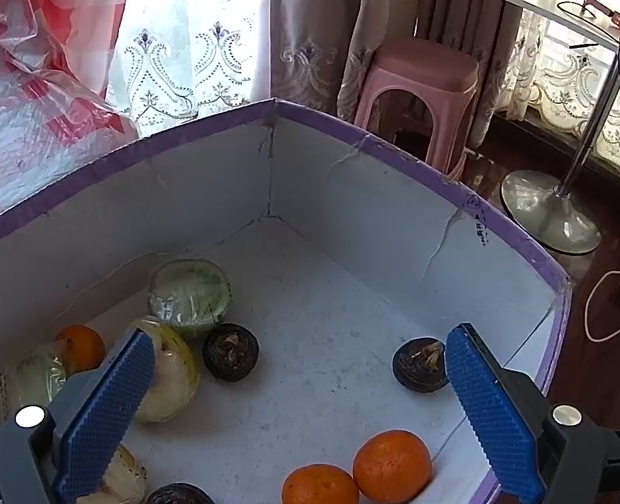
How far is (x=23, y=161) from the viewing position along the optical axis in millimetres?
226

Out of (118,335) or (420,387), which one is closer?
(420,387)

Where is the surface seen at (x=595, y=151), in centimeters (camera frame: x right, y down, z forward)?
(116.8, -38.7, 133.8)

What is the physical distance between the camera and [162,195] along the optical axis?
0.274 metres

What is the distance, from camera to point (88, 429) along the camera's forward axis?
2.87 inches

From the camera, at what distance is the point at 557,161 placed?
56.31 inches

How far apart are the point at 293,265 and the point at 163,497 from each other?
0.662 ft

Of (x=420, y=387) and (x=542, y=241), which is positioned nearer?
(x=420, y=387)

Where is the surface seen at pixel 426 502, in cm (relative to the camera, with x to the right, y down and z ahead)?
(5.8, 12.6, 17.1)

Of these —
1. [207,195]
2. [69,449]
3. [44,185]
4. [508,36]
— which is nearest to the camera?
[69,449]

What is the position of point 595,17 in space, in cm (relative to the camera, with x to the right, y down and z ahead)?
(85.5, -67.0, 84.0)

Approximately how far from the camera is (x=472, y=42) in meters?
1.186

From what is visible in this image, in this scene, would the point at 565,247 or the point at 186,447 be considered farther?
the point at 565,247

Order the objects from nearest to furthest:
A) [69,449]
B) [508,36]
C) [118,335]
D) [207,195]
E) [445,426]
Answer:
[69,449], [445,426], [118,335], [207,195], [508,36]

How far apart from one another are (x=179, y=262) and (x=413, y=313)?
0.176 m

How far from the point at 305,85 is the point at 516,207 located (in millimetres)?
837

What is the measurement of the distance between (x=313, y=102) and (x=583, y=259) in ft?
3.376

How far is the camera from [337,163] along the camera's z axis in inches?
11.28

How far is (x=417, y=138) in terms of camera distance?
1.474 metres

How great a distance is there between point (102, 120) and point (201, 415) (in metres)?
0.214

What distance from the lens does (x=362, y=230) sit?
0.991ft

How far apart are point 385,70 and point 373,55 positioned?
57mm

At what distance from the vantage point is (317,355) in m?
0.279
